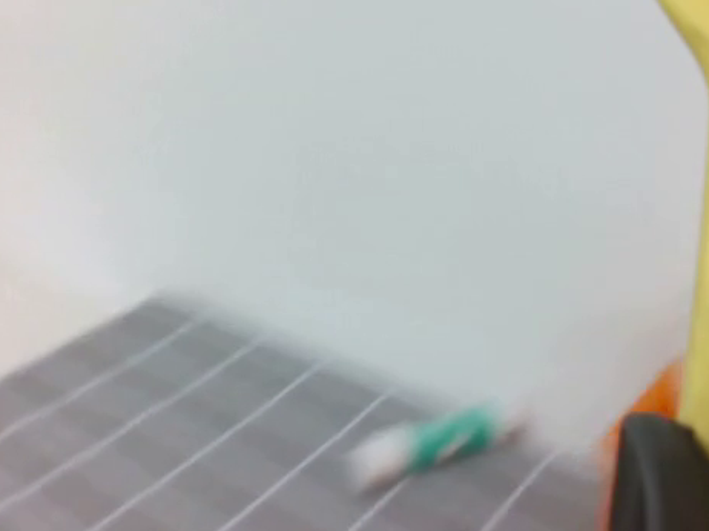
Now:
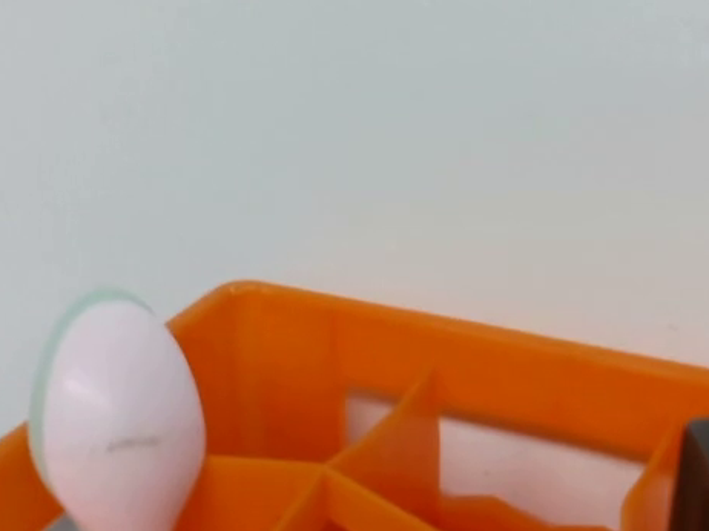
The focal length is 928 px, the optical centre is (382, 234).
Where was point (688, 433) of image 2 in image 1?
on the gripper
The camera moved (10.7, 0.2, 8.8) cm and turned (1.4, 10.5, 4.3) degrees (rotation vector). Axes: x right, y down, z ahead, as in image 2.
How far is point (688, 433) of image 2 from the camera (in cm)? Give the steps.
In image 1: it moves with the camera, so can't triangulate
Depth by eye ≈ 11.3 cm
